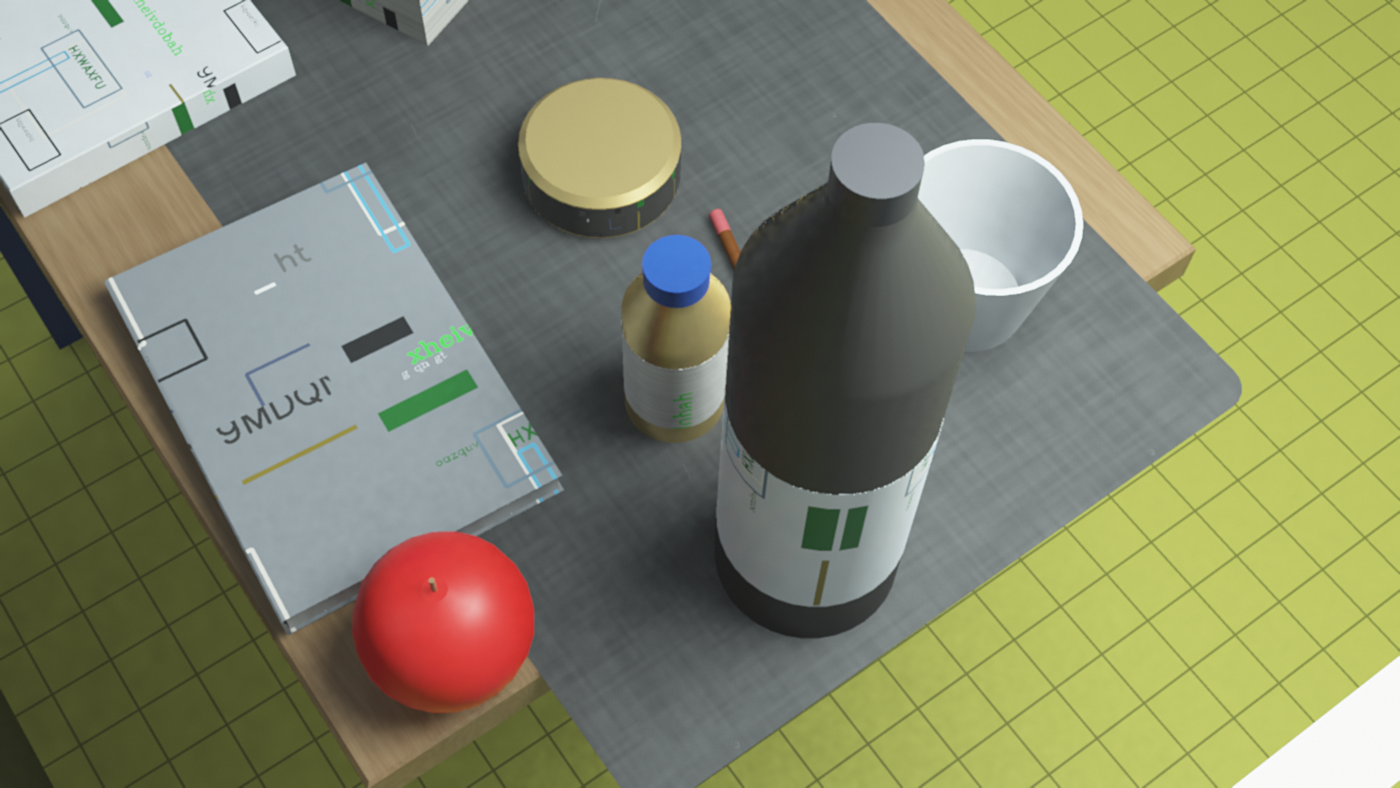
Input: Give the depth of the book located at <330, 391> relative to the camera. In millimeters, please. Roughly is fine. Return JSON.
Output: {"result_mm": 840}
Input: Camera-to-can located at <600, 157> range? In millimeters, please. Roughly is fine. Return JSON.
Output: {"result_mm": 889}
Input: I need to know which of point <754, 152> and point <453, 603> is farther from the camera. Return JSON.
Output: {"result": "point <754, 152>"}
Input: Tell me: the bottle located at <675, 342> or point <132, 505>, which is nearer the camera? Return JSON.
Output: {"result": "bottle located at <675, 342>"}
